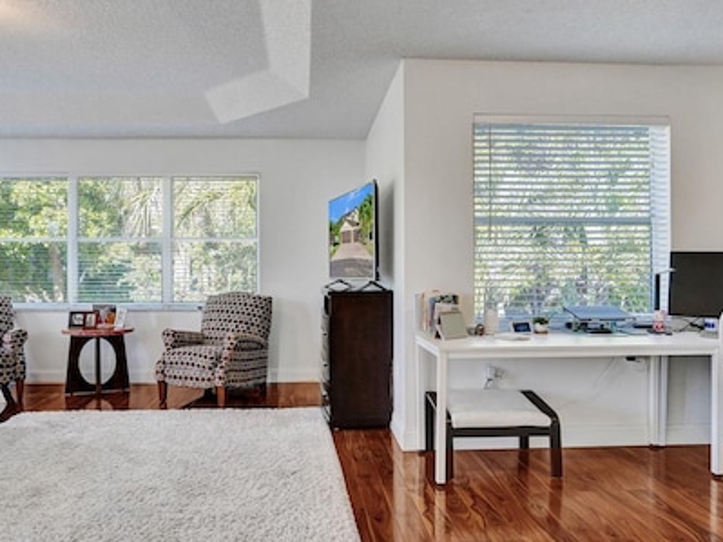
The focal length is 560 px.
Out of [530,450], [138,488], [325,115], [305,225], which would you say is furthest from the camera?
[305,225]

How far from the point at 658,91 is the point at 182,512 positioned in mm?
3725

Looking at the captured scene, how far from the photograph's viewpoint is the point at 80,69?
3.89 meters

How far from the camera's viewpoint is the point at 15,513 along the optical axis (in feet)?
7.93

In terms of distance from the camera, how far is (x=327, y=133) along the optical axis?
531 centimetres

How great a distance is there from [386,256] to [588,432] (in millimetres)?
1804

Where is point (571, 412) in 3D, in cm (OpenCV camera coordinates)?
(132, 89, 368)

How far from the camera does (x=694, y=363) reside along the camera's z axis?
378 centimetres

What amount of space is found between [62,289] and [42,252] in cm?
40

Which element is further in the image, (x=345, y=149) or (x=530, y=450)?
(x=345, y=149)

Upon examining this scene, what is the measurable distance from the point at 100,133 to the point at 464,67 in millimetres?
3398

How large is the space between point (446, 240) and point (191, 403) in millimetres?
2498

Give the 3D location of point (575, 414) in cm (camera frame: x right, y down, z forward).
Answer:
(134, 91, 368)

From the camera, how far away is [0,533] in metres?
2.24

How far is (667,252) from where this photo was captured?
3788mm

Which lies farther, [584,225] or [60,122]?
[60,122]

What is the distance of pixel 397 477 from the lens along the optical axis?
10.0 feet

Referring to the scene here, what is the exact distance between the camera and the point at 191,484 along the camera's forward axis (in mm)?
2804

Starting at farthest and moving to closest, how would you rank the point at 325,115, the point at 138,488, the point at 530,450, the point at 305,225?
the point at 305,225 > the point at 325,115 > the point at 530,450 > the point at 138,488

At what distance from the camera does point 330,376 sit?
3.90 m

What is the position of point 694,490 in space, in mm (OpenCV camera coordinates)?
(1677, 1110, 2993)

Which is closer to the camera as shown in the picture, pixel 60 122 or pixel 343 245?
pixel 343 245

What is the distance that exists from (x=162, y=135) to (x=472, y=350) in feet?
12.1
